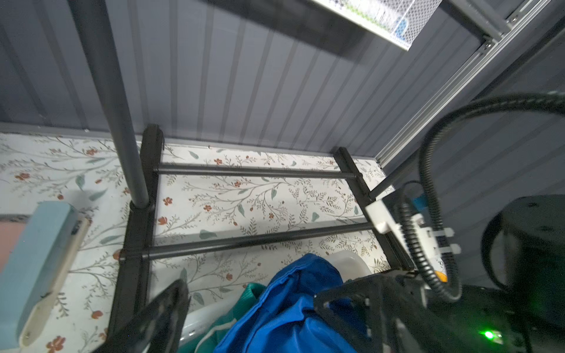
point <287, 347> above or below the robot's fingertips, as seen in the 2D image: below
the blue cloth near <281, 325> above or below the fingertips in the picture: below
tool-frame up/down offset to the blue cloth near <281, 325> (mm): 141 down
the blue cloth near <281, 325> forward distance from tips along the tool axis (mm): 59
